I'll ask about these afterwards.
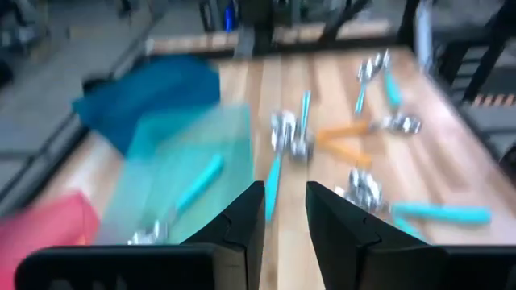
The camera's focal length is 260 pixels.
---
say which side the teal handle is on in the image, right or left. right
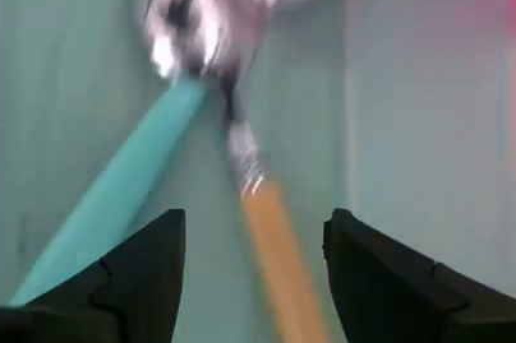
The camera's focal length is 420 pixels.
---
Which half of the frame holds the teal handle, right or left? left
